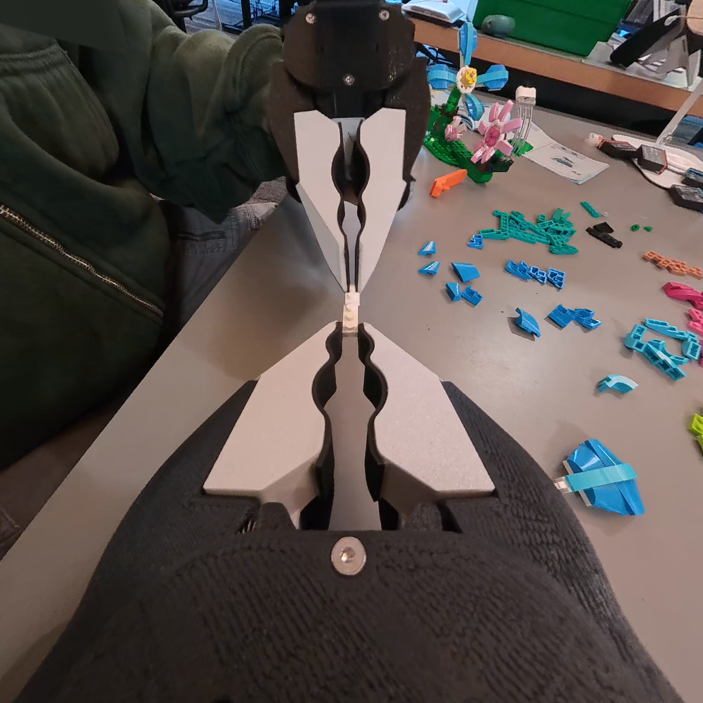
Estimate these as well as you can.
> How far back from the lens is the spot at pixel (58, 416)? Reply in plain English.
About 0.221 meters.
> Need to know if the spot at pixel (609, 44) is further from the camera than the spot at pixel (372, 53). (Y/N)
Y
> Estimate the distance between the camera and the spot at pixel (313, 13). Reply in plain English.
0.164 meters or so.
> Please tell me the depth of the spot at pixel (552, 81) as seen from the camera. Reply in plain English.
It's roughly 0.626 meters from the lens.
